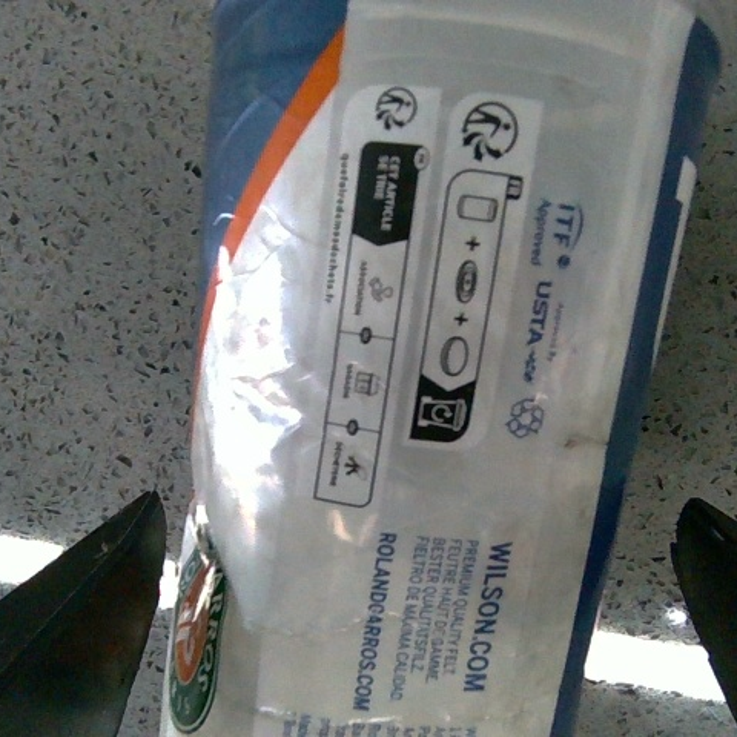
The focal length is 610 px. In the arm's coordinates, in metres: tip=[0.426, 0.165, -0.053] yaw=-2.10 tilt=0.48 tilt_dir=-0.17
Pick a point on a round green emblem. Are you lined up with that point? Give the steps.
Round green emblem: at (189, 676)
Spot straight below the gripper: (406, 512)
Error right in the image ≈ -0.028 m
Error up in the image ≈ -0.020 m
Image right, in the arm's axes = (cos(yaw), sin(yaw)) = (cos(-2.10), sin(-2.10)) = (-0.505, -0.863)
Image up, in the arm's axes = (-sin(yaw), cos(yaw)) = (0.863, -0.505)
Move = error right * image right + error up * image up = -0.028 * (-0.505, -0.863) + (-0.020) * (0.863, -0.505) = (-0.003, 0.034) m
New position = tip + move = (0.426, 0.165) + (-0.003, 0.034) = (0.423, 0.199) m
Distance to move = sqrt((-0.003)^2 + 0.034^2) = 0.034 m
Lined up (within 0.02 m)? 0.034 >= 0.02, so no
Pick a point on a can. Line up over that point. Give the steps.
Can: at (452, 384)
Spot straight below the gripper: (406, 512)
Error right in the image ≈ 0.007 m
Error up in the image ≈ 0.024 m
Image right, in the arm's axes = (cos(yaw), sin(yaw)) = (cos(-2.10), sin(-2.10)) = (-0.505, -0.863)
Image up, in the arm's axes = (-sin(yaw), cos(yaw)) = (0.863, -0.505)
Move = error right * image right + error up * image up = 0.007 * (-0.505, -0.863) + 0.024 * (0.863, -0.505) = (0.017, -0.018) m
New position = tip + move = (0.426, 0.165) + (0.017, -0.018) = (0.443, 0.147) m
Distance to move = sqrt(0.017^2 + (-0.018)^2) = 0.025 m
Lined up before the move (within 0.02 m)? 0.025 >= 0.02, so no
